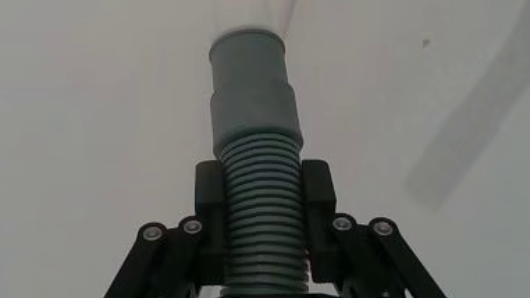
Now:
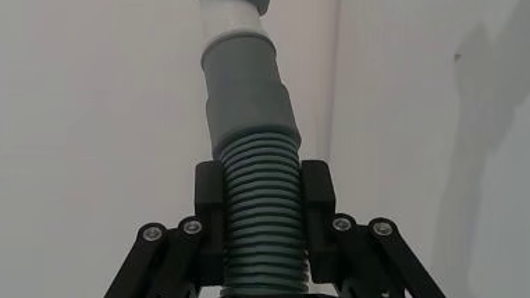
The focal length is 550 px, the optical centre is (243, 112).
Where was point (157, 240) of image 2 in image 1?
on the gripper
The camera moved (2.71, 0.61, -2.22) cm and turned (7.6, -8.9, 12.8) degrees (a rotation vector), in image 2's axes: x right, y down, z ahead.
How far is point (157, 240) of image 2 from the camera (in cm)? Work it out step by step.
In image 1: it moves with the camera, so can't triangulate
Depth by eye ≈ 13.8 cm
